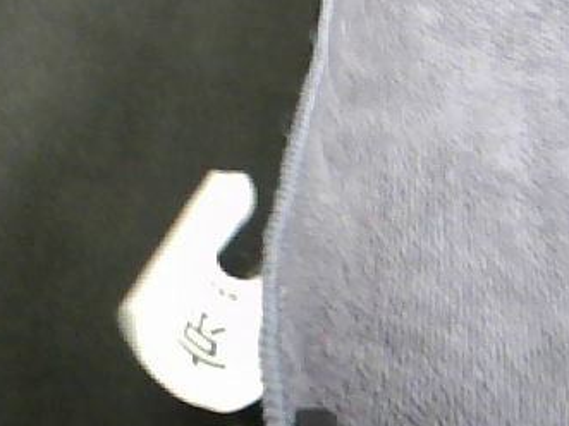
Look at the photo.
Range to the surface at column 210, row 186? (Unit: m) 0.196 m
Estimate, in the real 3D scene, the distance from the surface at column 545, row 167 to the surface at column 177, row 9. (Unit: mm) 100 mm
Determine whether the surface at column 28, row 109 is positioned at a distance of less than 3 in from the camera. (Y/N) N
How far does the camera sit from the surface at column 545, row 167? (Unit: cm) 21.4 cm
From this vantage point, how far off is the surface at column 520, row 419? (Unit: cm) 18.2 cm
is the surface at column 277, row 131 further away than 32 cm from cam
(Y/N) N
